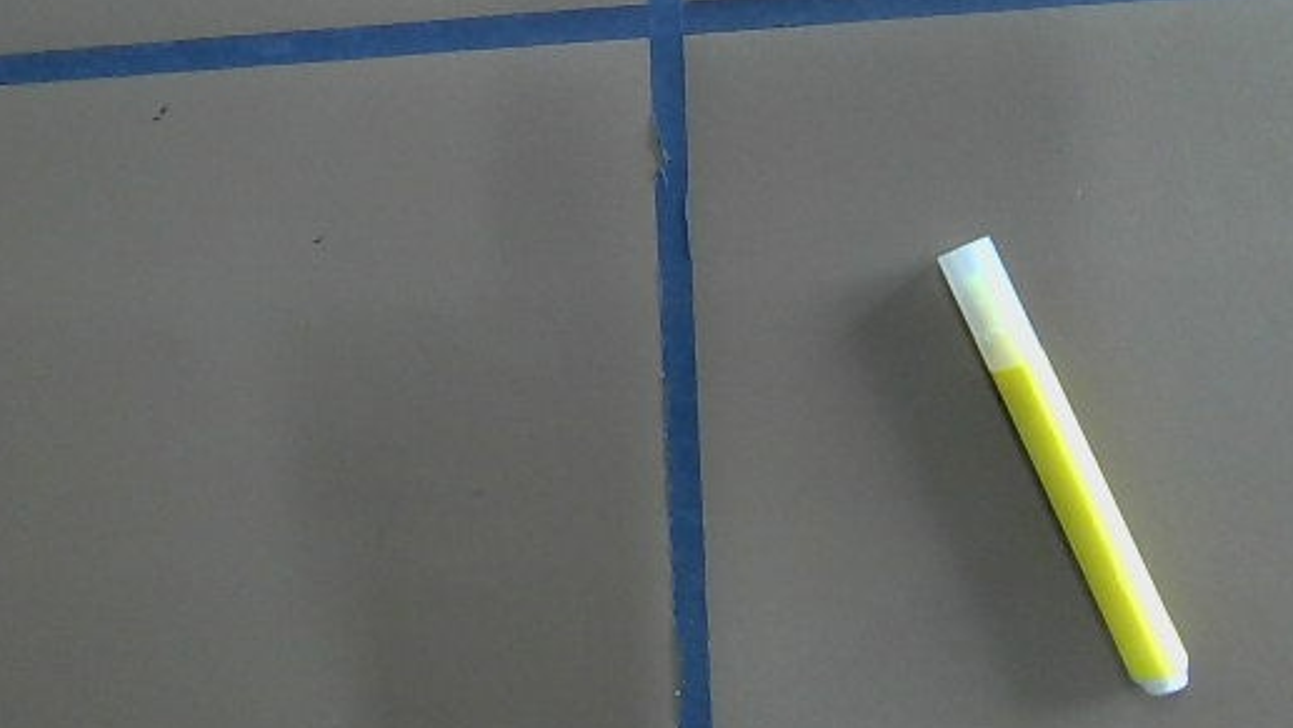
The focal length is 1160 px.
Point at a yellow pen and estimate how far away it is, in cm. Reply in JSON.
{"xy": [1064, 469], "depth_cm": 31.6}
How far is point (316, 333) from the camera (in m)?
0.352
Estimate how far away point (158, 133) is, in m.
0.360
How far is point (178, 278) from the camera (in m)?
0.358
